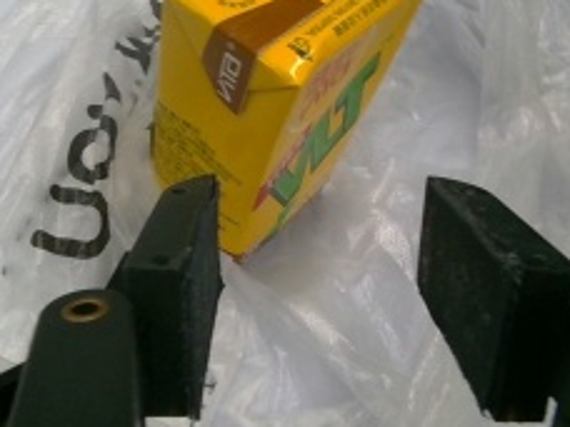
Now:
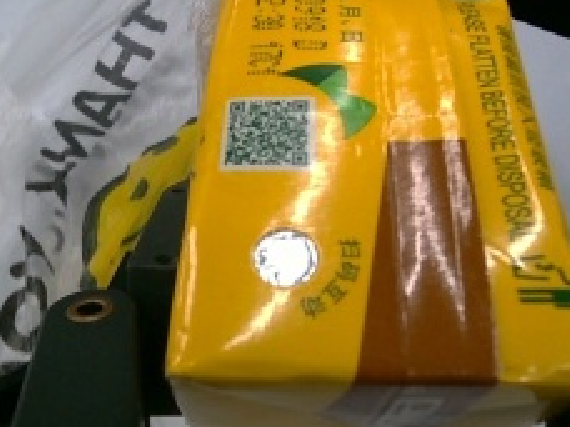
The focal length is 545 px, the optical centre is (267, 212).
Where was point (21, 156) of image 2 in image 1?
[116, 15]
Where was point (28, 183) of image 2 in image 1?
[117, 43]
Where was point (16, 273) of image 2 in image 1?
[92, 113]
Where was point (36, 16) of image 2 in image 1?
out of view
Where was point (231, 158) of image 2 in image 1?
moved
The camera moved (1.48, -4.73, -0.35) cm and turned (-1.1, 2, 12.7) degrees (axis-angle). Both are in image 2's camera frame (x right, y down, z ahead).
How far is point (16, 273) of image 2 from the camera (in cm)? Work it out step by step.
In image 1: (92, 113)
Lens distortion: small
With the camera's turn undone = (92, 113) rotated by (1.1, -2, -12.7) degrees = (51, 145)
Disparity in y = 145 - 273 = -128 px
Pixels from centre = 145 - 212 = -67 px
Depth = (focal length * move down - pixels from centre * move ahead) / disparity = (545 * (-4.73) - (-67) * (-0.35)) / (-128) = (-2577.85 - 23.45) / (-128) = -2601.3 / (-128) = 20.3 cm
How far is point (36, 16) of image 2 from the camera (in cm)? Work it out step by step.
In image 1: out of view, so can't triangulate
Depth ~ 23.7 cm
